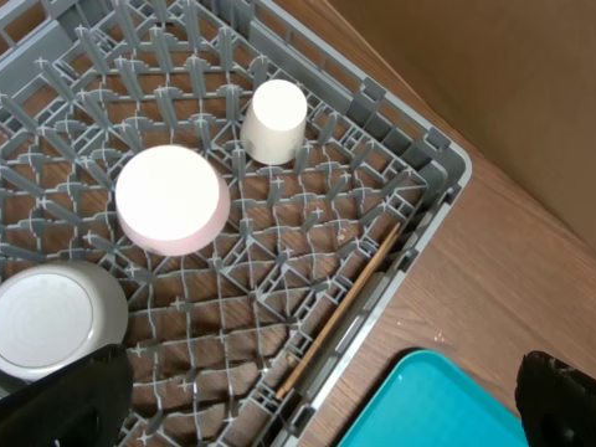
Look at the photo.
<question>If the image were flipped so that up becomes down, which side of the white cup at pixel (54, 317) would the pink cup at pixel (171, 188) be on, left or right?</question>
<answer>right</answer>
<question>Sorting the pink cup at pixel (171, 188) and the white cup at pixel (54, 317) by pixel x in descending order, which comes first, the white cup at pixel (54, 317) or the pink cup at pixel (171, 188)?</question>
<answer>the pink cup</answer>
